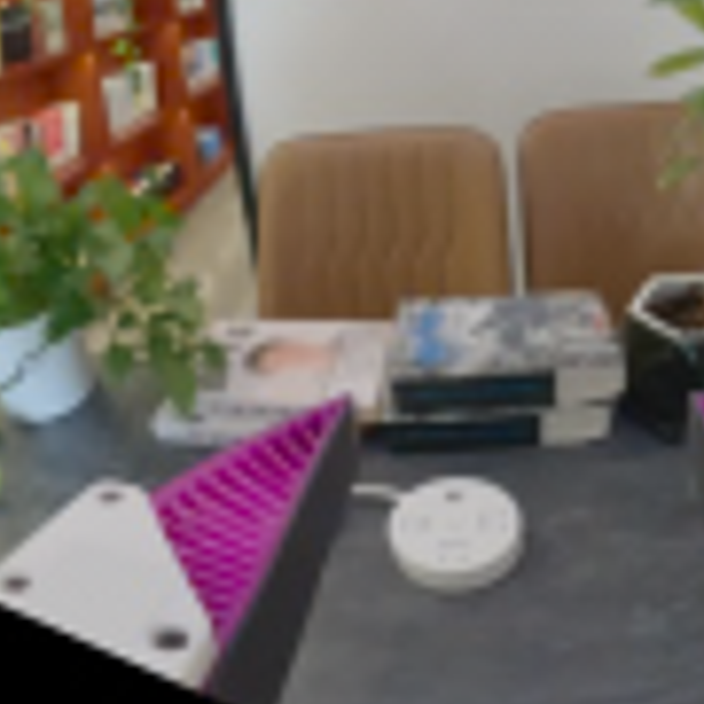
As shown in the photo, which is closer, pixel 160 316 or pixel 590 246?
pixel 160 316

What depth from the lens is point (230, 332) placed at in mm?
775

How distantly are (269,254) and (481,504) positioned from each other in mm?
725

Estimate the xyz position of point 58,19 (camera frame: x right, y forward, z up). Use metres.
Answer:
(-1.252, 2.344, 1.194)

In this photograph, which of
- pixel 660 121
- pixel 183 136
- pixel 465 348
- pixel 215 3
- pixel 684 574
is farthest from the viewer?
pixel 183 136

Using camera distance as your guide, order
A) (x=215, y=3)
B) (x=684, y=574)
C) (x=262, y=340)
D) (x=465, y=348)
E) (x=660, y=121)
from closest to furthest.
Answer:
1. (x=684, y=574)
2. (x=465, y=348)
3. (x=262, y=340)
4. (x=660, y=121)
5. (x=215, y=3)

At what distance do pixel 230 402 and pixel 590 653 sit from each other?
0.400 meters

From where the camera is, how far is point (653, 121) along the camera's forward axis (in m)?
1.017

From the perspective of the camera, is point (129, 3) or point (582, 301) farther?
point (129, 3)

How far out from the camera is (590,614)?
0.455 metres

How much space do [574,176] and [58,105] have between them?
7.468 feet

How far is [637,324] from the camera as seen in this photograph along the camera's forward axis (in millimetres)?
564

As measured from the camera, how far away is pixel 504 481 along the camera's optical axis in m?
0.592

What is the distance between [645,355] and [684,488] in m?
0.125

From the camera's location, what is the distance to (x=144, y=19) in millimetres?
3120

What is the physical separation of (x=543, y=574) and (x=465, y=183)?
712mm

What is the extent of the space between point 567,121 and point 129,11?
256.2 cm

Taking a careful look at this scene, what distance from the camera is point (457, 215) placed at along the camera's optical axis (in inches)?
42.31

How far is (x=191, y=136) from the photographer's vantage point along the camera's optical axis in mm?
3513

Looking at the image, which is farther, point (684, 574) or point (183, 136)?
point (183, 136)

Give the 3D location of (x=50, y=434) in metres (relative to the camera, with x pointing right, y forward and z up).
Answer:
(-0.345, 0.724, -0.116)

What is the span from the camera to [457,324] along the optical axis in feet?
2.158

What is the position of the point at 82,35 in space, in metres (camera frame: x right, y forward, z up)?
(-1.151, 2.402, 1.153)
